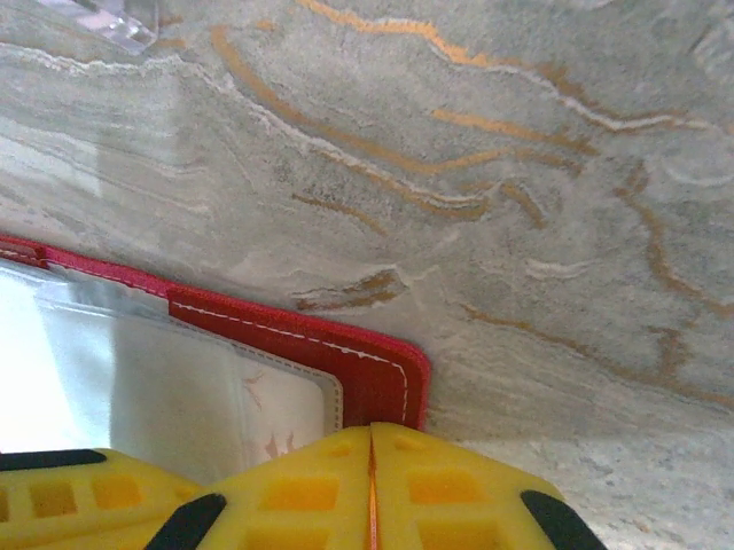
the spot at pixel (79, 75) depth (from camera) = 8.7 cm
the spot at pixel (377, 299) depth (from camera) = 8.2 cm
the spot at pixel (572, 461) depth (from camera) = 8.0 cm
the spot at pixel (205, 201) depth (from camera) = 8.8 cm
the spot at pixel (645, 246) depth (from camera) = 6.1 cm
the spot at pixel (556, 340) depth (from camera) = 7.2 cm
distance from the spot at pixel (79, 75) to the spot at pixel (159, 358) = 6.3 cm
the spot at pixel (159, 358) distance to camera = 10.6 cm
